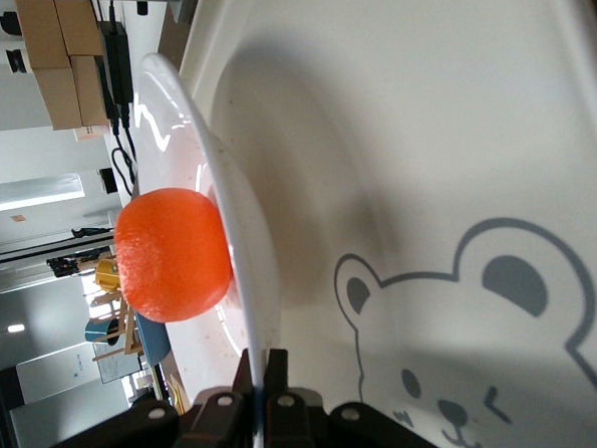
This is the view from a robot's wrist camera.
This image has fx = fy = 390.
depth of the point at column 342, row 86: 141 mm.
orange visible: Yes.
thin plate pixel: column 239, row 230
